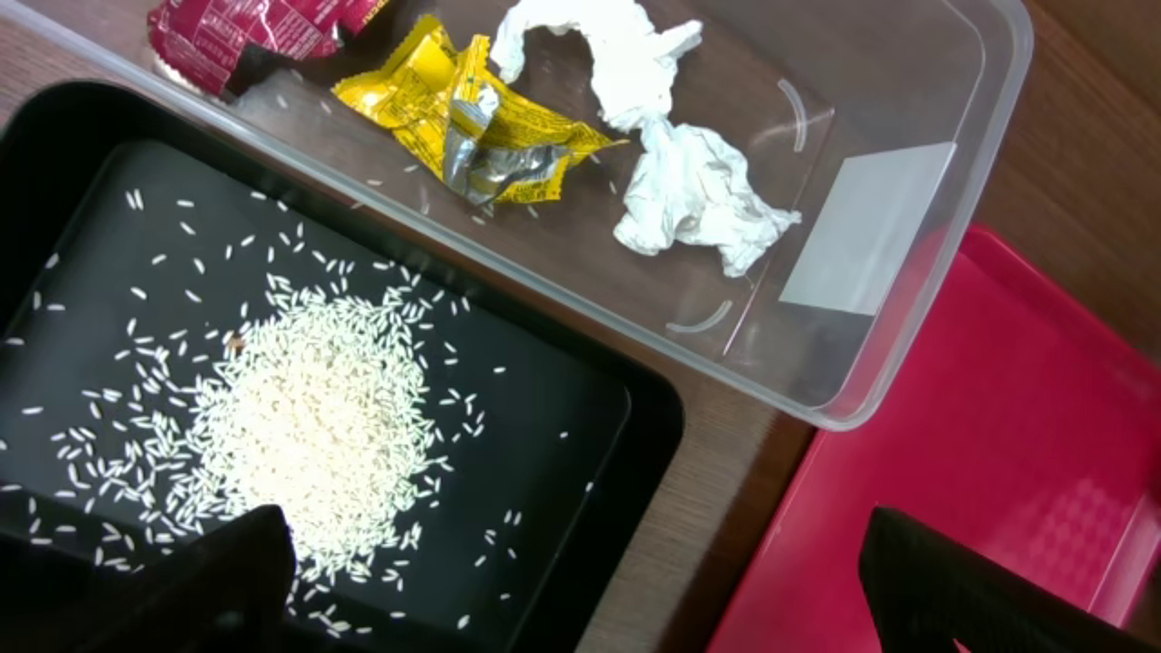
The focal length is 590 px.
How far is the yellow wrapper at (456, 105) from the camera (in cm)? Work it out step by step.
Real size ~ 9.0 cm
Opposite edges: (394, 53), (561, 191)
Size in pixels = sqrt((561 - 394)**2 + (191 - 53)**2) = 217 px
Distance = focal length * real size / size in pixels = 590 * 9.0 / 217 = 24.5 cm
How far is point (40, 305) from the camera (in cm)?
22.4
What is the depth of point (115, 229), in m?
0.23
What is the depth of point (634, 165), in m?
0.29
